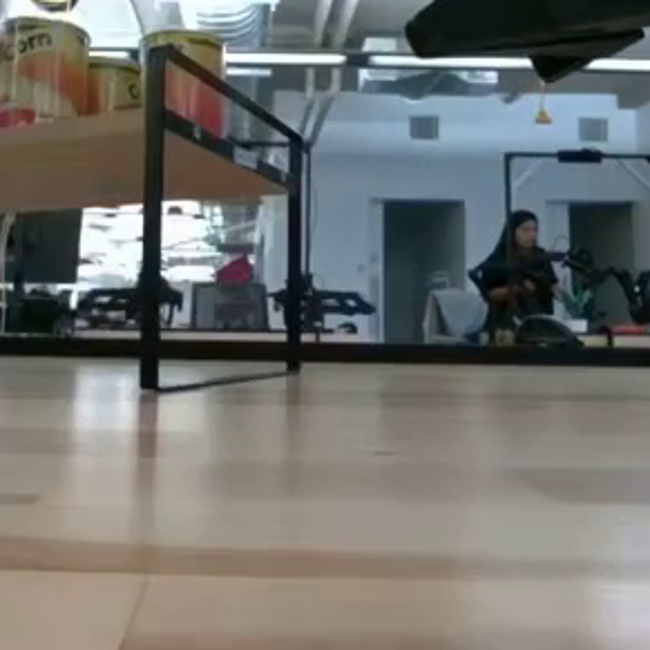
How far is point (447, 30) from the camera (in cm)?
21.5
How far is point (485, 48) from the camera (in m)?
0.230
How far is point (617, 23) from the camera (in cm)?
23.2
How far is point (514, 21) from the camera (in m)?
0.210
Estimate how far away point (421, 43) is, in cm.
22.4
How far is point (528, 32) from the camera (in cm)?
21.6
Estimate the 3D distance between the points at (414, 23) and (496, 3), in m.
0.024
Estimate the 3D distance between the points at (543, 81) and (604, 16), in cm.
10.5
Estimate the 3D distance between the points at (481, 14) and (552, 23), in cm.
2.0
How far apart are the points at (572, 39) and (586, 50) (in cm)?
1.9
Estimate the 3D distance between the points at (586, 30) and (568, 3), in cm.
2.9
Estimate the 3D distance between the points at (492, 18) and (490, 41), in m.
0.014
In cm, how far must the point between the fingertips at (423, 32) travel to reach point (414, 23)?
0.4
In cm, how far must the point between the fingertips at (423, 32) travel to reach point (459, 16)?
1.2
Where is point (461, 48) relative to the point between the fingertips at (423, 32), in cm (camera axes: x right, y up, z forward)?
1.3, -0.3, 0.6
